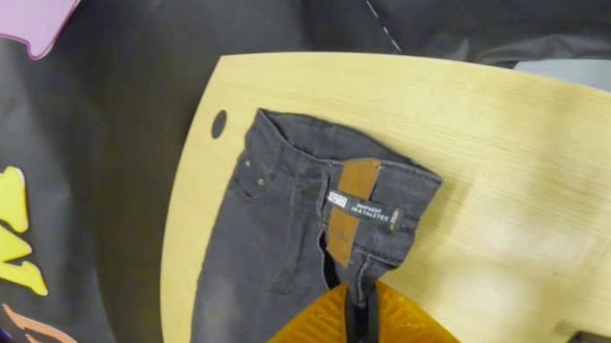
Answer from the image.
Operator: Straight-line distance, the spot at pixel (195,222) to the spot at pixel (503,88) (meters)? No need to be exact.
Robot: ~0.51 m
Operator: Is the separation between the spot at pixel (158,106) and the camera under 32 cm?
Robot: nope
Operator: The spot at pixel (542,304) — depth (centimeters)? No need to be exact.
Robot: ~12 cm
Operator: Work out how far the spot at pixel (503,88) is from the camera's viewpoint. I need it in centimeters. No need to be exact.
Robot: ~17 cm
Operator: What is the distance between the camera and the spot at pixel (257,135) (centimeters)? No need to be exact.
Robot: ~36 cm
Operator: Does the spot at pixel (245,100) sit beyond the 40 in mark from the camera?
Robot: nope
